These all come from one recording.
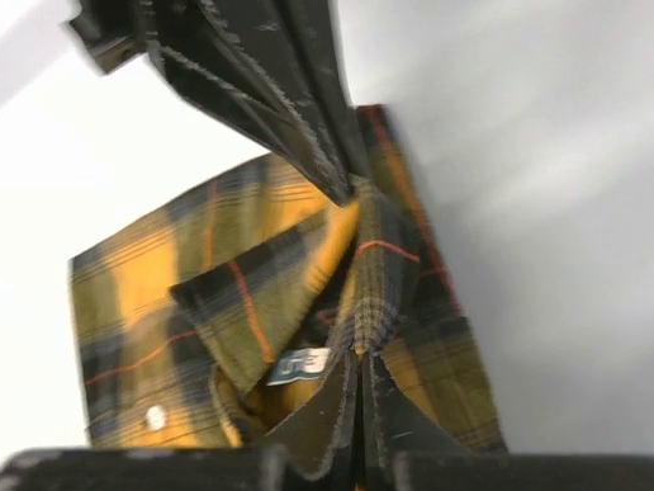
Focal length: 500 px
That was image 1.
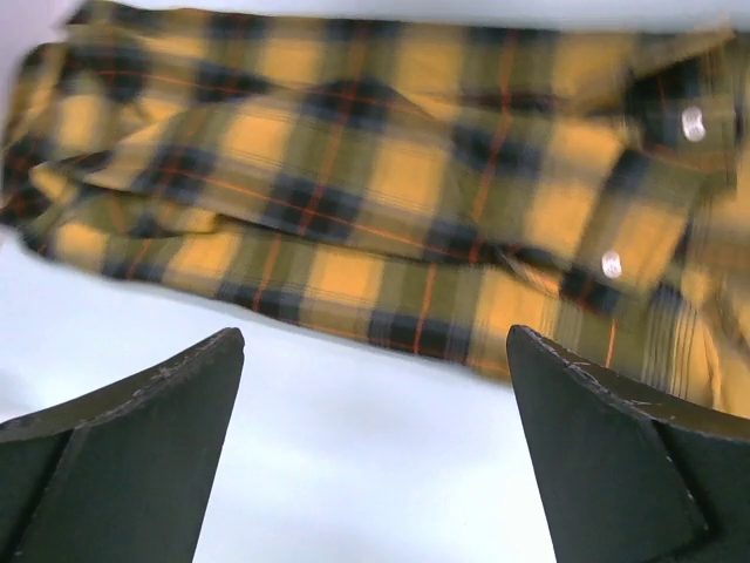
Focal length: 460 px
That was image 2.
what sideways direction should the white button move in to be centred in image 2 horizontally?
left
